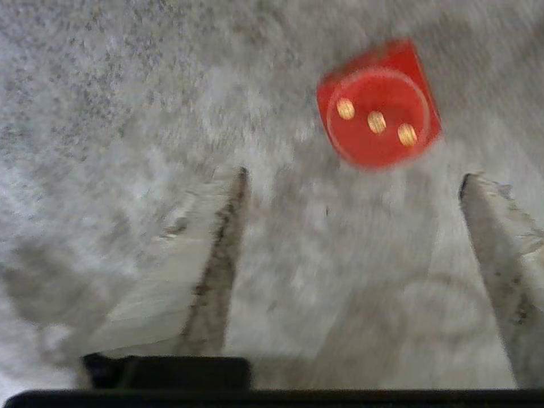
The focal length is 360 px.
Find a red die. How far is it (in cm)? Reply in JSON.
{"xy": [378, 104], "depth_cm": 15.5}
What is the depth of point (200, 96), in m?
0.225
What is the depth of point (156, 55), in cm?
21.7
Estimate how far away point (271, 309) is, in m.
0.315
